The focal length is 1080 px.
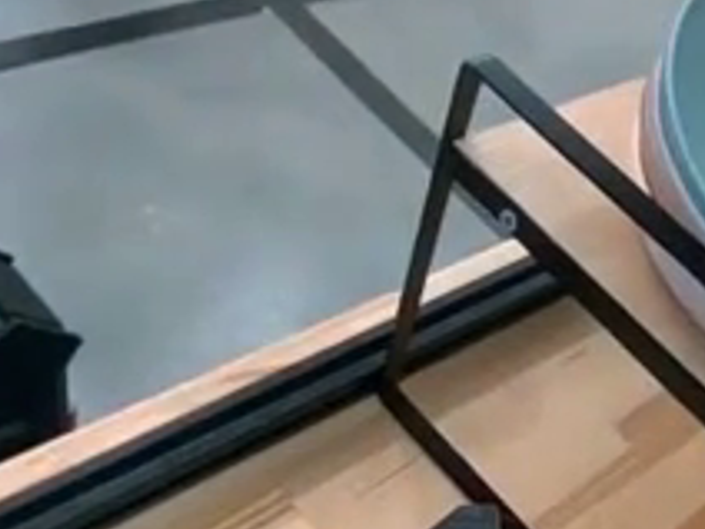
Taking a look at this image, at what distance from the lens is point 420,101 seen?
214.6 centimetres

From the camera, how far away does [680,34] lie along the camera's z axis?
1.106ft

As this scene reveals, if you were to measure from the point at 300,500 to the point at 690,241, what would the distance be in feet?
0.66

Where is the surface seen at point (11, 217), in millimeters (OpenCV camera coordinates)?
(-500, -64, 1736)

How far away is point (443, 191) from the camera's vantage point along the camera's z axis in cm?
38.0

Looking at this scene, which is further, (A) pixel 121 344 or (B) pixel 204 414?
(A) pixel 121 344

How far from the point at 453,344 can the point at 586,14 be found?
2.17m

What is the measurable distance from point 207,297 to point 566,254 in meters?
1.37

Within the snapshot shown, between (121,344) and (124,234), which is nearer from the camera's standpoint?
(121,344)

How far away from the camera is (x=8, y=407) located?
1.10 meters

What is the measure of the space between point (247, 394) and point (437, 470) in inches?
3.31

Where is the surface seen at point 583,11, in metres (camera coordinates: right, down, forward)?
(0.543, -0.586, 2.517)

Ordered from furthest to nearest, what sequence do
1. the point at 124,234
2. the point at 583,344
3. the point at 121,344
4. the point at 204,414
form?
the point at 124,234, the point at 121,344, the point at 583,344, the point at 204,414

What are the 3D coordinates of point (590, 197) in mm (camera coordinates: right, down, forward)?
(79, -22, 354)

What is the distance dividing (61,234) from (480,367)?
52.29 inches

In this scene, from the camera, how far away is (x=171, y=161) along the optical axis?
188.7 centimetres

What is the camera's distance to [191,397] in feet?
1.45

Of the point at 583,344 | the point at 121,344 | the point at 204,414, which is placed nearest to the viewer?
the point at 204,414

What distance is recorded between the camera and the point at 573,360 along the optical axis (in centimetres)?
50.4

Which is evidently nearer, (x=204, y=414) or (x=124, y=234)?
(x=204, y=414)

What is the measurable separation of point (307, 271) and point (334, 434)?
1303 millimetres

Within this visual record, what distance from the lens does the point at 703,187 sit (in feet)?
0.99

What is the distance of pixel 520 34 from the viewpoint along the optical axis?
239.2cm
